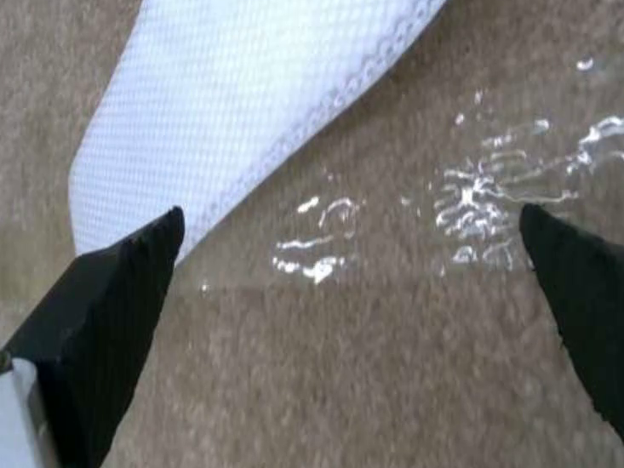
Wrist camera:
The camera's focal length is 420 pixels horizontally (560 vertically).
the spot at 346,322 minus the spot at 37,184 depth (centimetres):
-12.7
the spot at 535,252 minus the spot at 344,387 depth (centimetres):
-3.9
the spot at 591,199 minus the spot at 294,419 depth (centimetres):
-5.2
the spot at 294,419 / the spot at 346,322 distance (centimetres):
3.7
